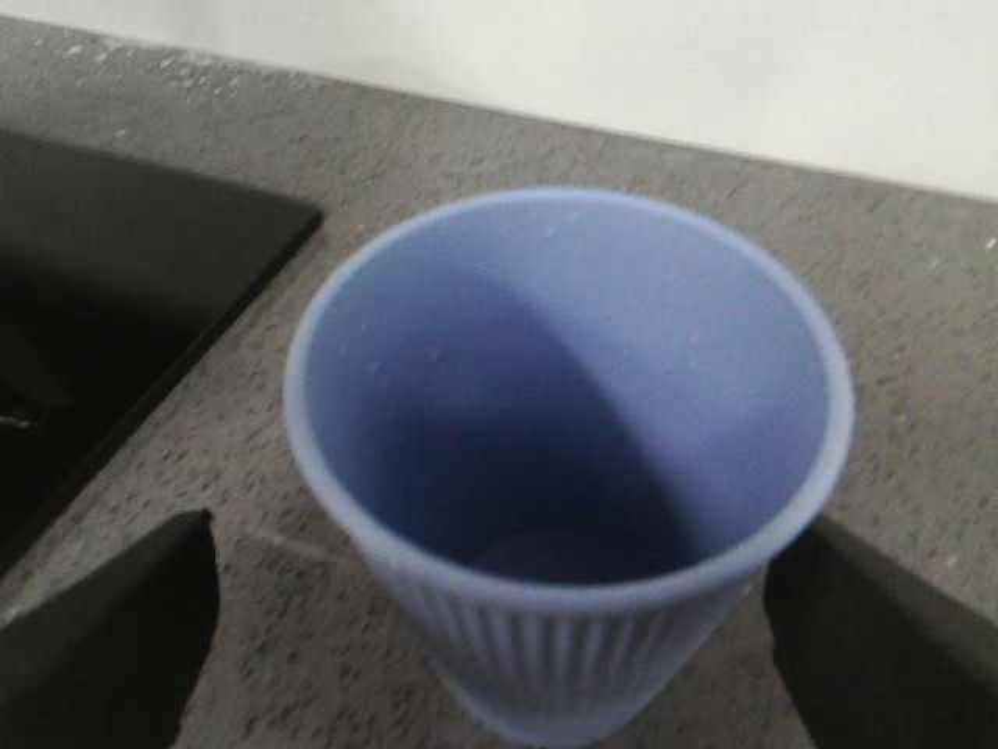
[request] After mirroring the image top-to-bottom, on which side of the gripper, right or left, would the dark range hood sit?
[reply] Left
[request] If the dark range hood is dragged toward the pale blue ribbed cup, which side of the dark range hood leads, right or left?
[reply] Right
